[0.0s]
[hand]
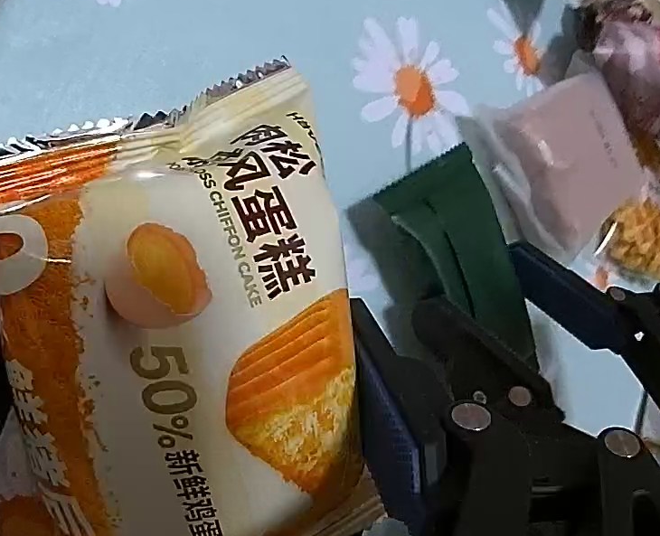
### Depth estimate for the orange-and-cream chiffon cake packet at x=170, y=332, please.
The orange-and-cream chiffon cake packet at x=170, y=332 sits about 0.085 m away.

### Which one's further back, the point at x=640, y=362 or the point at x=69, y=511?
The point at x=640, y=362 is farther.

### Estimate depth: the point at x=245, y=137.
About 0.104 m.

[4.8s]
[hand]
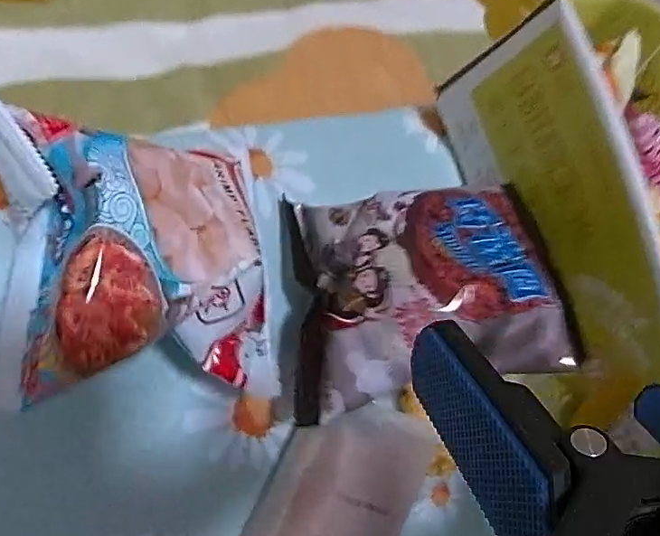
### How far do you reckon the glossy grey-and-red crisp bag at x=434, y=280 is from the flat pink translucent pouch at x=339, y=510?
0.106 m or so.

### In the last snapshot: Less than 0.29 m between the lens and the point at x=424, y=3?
nope

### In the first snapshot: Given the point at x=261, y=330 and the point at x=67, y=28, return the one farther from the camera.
It would be the point at x=67, y=28.

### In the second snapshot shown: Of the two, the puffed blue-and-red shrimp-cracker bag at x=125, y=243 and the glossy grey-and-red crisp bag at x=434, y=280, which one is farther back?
The glossy grey-and-red crisp bag is further away.

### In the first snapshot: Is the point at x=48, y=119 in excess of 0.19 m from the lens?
nope

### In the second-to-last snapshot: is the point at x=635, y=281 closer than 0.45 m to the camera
yep

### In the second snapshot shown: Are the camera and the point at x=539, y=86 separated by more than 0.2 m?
yep

